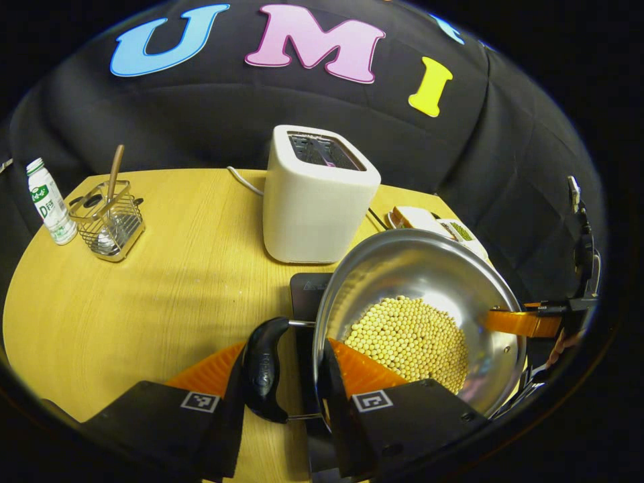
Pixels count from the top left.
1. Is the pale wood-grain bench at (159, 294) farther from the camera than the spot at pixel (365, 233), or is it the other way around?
The spot at pixel (365, 233)
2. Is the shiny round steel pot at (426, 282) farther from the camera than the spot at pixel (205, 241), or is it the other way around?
The spot at pixel (205, 241)
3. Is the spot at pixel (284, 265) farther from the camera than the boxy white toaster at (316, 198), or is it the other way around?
The spot at pixel (284, 265)
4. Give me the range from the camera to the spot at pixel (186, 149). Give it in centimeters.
Approx. 45.4 cm
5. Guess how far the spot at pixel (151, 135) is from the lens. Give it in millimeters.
Approx. 372 mm
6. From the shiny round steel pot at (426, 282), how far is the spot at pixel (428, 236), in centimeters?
Approx. 6.6 cm
